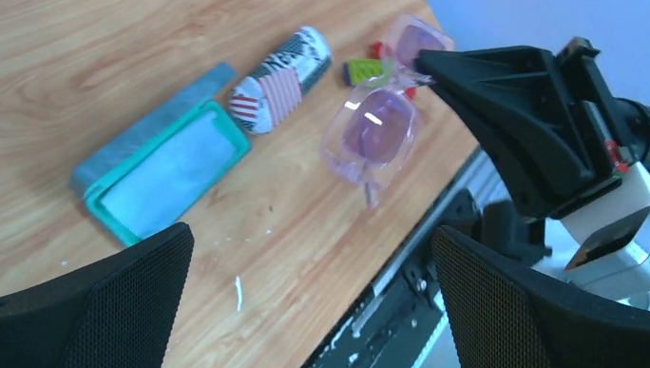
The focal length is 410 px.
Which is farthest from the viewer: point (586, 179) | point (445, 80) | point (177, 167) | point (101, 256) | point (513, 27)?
point (513, 27)

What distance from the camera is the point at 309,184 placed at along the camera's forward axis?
493 millimetres

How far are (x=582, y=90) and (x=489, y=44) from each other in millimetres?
508

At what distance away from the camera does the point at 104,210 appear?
1.134ft

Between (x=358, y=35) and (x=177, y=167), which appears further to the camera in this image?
(x=358, y=35)

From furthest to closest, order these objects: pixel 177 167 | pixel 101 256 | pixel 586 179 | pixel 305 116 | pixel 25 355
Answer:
pixel 305 116
pixel 177 167
pixel 101 256
pixel 586 179
pixel 25 355

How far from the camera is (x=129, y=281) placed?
0.319ft

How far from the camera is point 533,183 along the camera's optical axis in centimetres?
25.0

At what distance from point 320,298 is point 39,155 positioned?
0.316m

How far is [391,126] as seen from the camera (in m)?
0.231

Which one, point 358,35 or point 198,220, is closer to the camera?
point 198,220

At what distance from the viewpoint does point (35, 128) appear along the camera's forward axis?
1.092ft

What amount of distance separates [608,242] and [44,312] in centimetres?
25.0

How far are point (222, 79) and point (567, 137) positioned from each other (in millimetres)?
264

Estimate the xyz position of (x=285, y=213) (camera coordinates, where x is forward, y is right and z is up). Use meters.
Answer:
(0.467, -0.045, -0.033)

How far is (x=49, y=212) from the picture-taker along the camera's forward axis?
0.331 meters

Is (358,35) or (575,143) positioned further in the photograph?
(358,35)

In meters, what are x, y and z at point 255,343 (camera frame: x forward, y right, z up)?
(0.421, -0.072, -0.164)

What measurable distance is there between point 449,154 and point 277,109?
0.338 m

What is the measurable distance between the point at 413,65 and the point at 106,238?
292mm

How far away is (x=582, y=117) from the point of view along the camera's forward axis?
0.240 metres

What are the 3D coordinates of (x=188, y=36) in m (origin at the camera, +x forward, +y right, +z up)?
(0.428, -0.145, 0.157)

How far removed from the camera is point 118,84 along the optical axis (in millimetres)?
378
